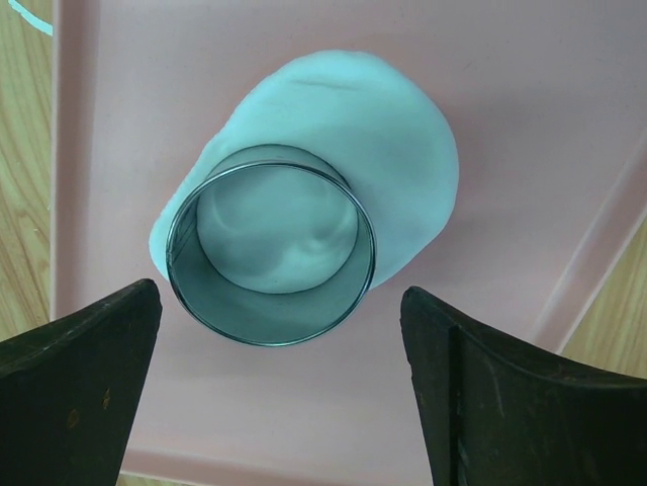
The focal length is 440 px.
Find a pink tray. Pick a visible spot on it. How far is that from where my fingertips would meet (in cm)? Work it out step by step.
Where the fingertips would meet: at (278, 293), depth ≈ 14.9 cm
Pink tray: at (575, 85), depth ≈ 15.7 cm
Forward = object depth - fingertip depth = 15.7 - 14.9 = 0.8 cm
Right of the fingertips ≈ 10.8 cm
Down from the fingertips ≈ -7.4 cm
Distance = √(forward² + right² + down²) = √(0.8² + 10.8² + (-7.4)²) = 13.1 cm
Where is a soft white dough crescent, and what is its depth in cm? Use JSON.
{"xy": [337, 106], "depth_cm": 14.9}
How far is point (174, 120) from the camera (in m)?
0.163
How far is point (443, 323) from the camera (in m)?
0.105
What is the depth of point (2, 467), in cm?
7.1
